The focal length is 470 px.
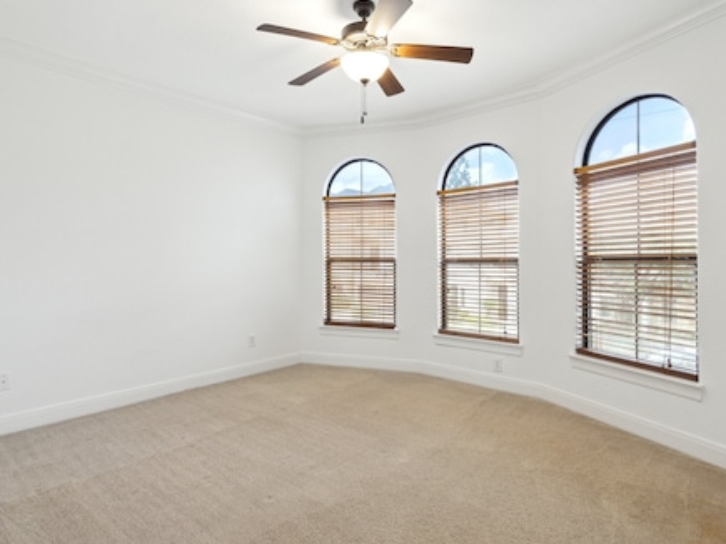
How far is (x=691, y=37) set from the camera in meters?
2.90

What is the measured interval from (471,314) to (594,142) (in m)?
1.96

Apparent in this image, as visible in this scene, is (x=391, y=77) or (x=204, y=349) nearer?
(x=391, y=77)

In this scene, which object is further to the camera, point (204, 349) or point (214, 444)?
point (204, 349)

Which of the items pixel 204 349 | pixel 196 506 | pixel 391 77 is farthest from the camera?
pixel 204 349

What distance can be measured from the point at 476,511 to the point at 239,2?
10.2ft

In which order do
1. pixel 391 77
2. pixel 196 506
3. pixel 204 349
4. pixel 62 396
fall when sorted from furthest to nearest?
1. pixel 204 349
2. pixel 62 396
3. pixel 391 77
4. pixel 196 506

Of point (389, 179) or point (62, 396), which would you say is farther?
point (389, 179)

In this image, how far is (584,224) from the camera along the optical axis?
3775mm

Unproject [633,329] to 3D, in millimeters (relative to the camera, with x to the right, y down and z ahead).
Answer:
(1971, 418, 3395)

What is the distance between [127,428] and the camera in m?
3.55

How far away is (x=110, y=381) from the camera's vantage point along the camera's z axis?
13.1 feet

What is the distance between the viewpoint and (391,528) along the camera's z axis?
2.25m

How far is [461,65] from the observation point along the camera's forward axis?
368 cm

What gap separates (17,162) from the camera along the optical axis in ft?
11.3

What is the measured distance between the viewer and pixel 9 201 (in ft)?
11.2

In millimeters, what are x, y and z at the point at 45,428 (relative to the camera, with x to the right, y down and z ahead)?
(-2326, 1144, 3543)

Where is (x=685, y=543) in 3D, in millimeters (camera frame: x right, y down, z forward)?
(1439, 1210, 2094)

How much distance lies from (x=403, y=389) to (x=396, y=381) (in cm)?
29

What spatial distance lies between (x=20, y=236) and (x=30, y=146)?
2.19ft

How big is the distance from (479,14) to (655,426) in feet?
9.73

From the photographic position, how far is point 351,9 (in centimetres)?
286

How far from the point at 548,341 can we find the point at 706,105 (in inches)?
83.3
